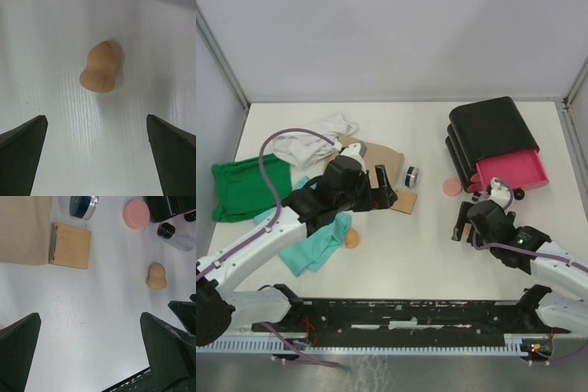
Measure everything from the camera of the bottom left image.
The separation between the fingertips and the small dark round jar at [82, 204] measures eighteen centimetres.
